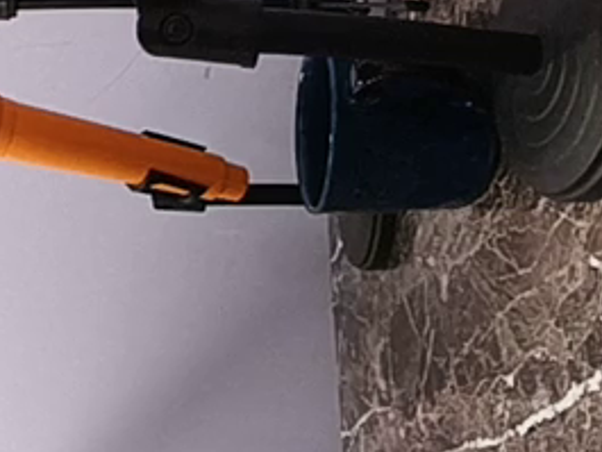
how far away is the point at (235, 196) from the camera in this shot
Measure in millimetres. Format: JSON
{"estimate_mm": 537}
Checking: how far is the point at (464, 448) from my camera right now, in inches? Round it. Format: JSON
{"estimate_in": 16}
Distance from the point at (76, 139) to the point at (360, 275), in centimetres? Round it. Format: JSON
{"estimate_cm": 27}
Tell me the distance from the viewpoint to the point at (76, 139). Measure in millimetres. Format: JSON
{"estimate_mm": 455}
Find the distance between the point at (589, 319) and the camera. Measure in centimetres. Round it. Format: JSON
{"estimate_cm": 28}
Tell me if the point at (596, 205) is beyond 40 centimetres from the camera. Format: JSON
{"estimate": false}
